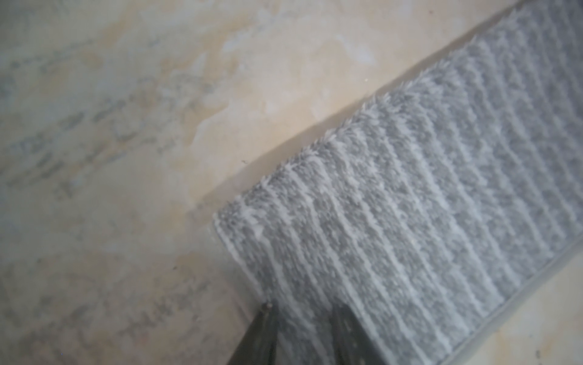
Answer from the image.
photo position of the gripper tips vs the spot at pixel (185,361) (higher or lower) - higher
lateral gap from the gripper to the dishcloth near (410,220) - right 2.1 inches
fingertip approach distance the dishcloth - 0.7 inches
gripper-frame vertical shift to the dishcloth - up 1.2 inches
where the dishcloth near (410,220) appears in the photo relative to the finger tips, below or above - above
